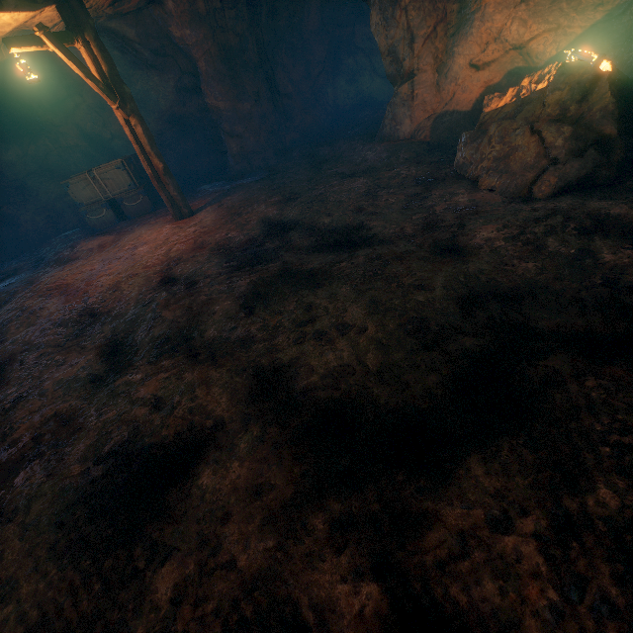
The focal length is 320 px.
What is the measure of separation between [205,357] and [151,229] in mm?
6659

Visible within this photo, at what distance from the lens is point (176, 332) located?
420 cm

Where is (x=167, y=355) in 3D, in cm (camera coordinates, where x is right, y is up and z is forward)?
(-183, -48, 389)

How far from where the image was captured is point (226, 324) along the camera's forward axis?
4.03 meters

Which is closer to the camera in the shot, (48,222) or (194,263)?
(194,263)

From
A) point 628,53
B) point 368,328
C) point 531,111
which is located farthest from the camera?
point 628,53

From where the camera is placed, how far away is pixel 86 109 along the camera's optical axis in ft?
39.9

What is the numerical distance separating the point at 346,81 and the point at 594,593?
19921mm

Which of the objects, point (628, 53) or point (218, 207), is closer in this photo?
point (628, 53)

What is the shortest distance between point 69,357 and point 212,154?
11462 millimetres

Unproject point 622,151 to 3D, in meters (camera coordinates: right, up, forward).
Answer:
(3.89, 2.09, 4.02)

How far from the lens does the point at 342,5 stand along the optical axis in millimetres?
12766

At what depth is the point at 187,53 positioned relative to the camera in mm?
10016

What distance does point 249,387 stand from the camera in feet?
10.2

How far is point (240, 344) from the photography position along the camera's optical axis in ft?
12.0

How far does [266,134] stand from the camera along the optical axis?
449 inches

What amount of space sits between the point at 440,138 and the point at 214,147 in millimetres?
9348

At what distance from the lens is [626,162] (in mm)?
4352

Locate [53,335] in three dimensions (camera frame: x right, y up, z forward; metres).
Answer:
(-4.33, -0.32, 5.22)

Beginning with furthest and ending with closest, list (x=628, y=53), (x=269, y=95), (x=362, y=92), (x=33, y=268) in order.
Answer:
(x=362, y=92) > (x=269, y=95) > (x=33, y=268) > (x=628, y=53)

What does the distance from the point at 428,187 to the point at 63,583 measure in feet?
21.9

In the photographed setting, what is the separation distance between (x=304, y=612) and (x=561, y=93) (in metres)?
6.52

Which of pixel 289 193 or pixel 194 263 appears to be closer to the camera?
pixel 194 263
